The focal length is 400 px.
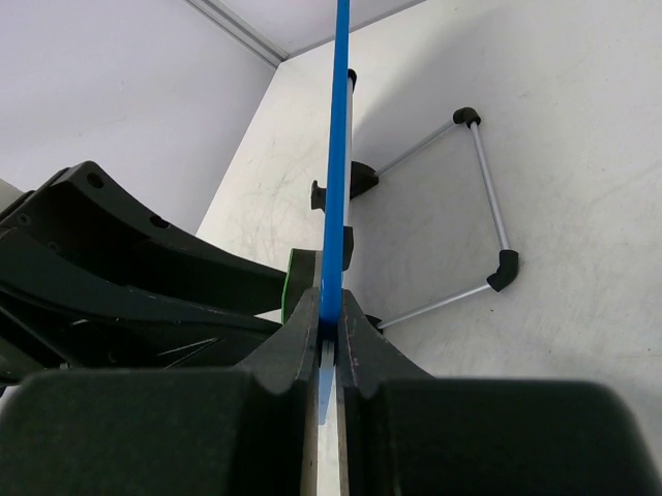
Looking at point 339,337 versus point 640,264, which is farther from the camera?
point 640,264

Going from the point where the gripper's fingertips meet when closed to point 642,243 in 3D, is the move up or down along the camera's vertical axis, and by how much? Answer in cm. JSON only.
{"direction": "up", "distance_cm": 2.3}

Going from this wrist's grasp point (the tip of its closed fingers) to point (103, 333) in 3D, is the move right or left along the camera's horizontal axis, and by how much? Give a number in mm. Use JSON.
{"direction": "left", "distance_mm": 91}

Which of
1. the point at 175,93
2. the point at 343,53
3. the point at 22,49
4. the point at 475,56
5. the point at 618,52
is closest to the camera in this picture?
the point at 343,53

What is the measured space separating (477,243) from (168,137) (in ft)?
2.155

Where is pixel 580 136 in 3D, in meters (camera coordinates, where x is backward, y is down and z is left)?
(-0.241, -0.070, -0.150)

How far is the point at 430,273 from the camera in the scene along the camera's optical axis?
28.8 cm

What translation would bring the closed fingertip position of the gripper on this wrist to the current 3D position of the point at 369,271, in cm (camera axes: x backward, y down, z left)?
(-18.9, -0.3, -3.3)

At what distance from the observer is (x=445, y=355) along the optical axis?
0.253 meters

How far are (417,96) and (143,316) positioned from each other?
32.9cm

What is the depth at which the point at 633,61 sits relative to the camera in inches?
9.24

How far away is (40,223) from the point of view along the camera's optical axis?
160 mm

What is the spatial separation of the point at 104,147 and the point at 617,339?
30.18 inches

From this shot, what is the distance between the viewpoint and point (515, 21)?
1.065ft

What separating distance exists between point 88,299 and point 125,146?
2.173ft

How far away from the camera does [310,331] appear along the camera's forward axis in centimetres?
10.1

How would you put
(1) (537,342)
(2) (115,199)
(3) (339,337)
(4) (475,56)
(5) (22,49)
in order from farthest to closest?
(5) (22,49), (4) (475,56), (1) (537,342), (2) (115,199), (3) (339,337)

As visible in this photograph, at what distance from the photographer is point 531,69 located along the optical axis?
0.292 metres

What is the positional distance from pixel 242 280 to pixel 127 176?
639 mm

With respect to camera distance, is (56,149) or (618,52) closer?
(618,52)

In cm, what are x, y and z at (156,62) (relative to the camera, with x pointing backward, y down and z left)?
(-70.7, -33.8, 31.0)

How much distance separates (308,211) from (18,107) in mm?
522

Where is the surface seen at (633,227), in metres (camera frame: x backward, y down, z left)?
(-0.200, -0.013, -0.151)

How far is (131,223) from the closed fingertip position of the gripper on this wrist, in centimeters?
9.6

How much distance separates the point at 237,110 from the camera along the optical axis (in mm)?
797

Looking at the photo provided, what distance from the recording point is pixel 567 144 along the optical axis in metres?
0.246

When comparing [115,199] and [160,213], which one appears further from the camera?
[160,213]
